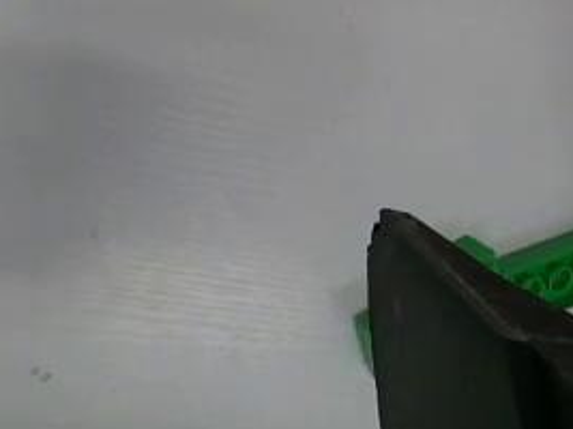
farther of the spot at (142,339) and the spot at (78,106)	spot at (142,339)
farther of the spot at (481,385) and the spot at (110,78)	spot at (110,78)
farther of the spot at (458,237) and the spot at (425,354)	spot at (458,237)
the spot at (110,78) → the spot at (142,339) length (cm)	10.8
direct distance the spot at (78,106)–the spot at (458,237) (cm)	18.3
the spot at (99,43) z-depth (cm)	28.7
Euclidean the spot at (481,385)–the spot at (425,354) (cm)	2.0
